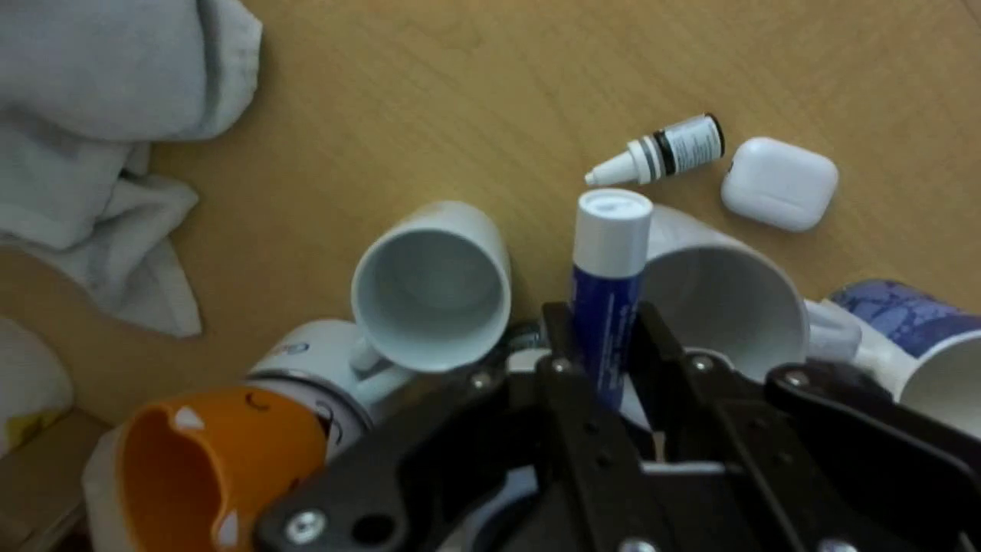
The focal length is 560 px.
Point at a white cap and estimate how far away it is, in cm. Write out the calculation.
Location: (615, 209)
Edges: (575, 229), (648, 237)
Size in the image = √((648 - 575)² + (237 - 229)²) = 73 px
Physical size ≈ 1.8 cm
Depth = focal length · physical size / size in the image = 560 · 1.8 / 73 = 13.8 cm
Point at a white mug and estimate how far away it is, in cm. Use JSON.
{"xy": [431, 284], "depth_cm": 34.9}
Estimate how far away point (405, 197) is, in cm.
34.4
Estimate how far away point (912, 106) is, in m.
0.317
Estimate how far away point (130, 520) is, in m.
0.256
